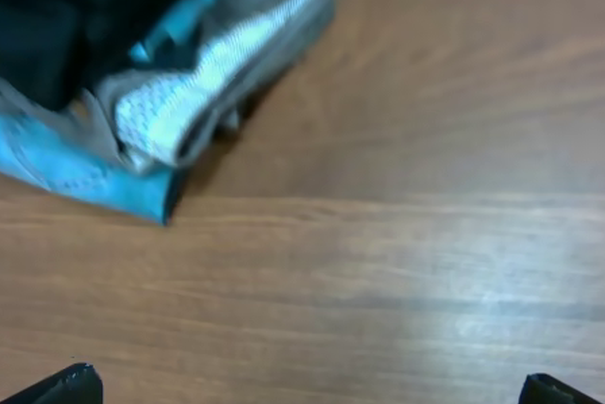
Q1. If the gripper moves 30 centimetres in the direction it points, is it still short of the spot at column 57, row 158, or not?
A1. no

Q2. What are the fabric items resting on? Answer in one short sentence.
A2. The fabric items are resting on a brown wood-grain surface.

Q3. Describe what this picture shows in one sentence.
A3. A blurry view of a brown wood-grain surface with blue, grey and black fabric items bunched in the upper left and two black gripper tips at the bottom corners.

Q4. To get my fingers lined up with the spot at column 219, row 72, which way and how far do I move sideways?
A4. The TCP must translate sideways to align with the spot at column 219, row 72, by 6.0 centimetres to the left.

Q5. Does reaching the spot at column 57, row 158 mean moving the hand left or right?
A5. Compared with the jaws, the spot at column 57, row 158 is off to the left.

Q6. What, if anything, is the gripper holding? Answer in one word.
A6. Nothing

